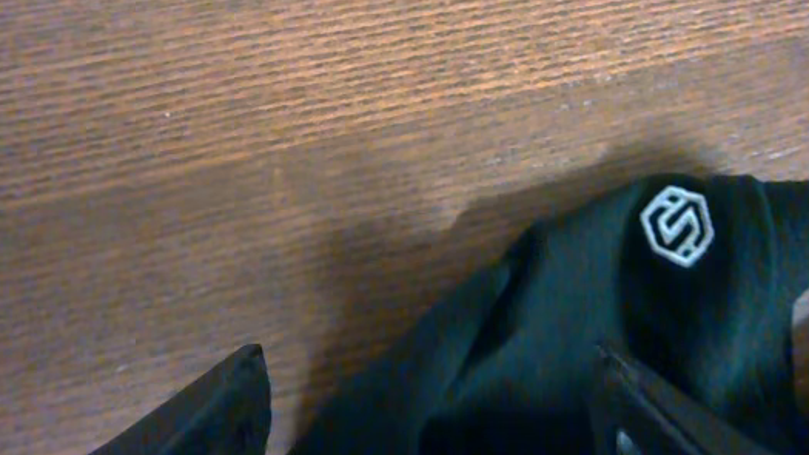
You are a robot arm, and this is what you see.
Prompt: Not the length, the width: how wide is the small white logo at column 675, row 222? Roughly is fine. Spell it out.
Response: seventeen millimetres

